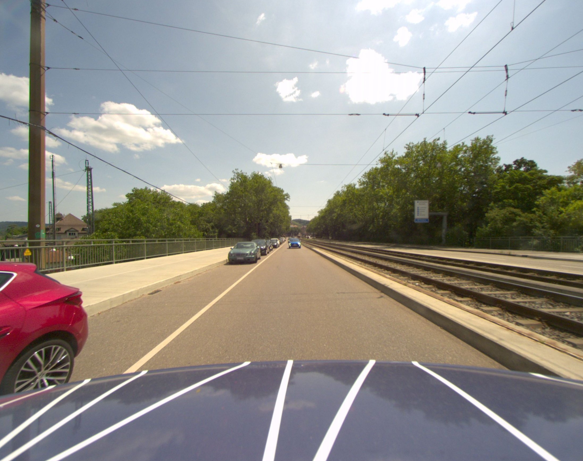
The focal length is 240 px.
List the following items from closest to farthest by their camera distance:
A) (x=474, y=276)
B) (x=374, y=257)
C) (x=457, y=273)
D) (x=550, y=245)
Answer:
1. (x=474, y=276)
2. (x=457, y=273)
3. (x=374, y=257)
4. (x=550, y=245)

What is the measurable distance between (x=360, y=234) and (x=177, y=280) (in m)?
71.8

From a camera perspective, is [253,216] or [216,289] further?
[253,216]

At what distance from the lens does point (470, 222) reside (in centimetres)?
3637

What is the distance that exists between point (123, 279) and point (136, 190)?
65.7 metres

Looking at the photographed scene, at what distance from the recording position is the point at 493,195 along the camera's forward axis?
3374cm

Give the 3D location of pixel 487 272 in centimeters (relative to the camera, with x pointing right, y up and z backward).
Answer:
(685, -147, -847)

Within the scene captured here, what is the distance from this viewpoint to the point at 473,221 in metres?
34.9

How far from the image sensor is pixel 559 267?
470 inches

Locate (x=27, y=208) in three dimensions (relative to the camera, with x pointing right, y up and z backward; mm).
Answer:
(-9442, 759, -8650)

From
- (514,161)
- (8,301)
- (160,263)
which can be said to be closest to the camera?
(8,301)

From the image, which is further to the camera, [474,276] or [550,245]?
[550,245]

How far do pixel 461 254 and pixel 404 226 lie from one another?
25551mm

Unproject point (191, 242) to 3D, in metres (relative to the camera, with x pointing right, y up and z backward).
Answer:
(-8.73, -1.08, -21.15)

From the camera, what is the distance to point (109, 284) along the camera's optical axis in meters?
7.73

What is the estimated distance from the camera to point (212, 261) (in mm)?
14850

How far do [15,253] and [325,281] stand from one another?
33.2 feet

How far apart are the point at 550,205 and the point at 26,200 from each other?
37.5 m

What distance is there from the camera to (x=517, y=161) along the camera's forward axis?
33.3 m

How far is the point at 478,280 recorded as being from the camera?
754 centimetres

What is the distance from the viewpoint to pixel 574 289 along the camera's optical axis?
5791 millimetres

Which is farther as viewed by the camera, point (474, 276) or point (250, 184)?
point (250, 184)

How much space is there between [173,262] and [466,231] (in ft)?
126
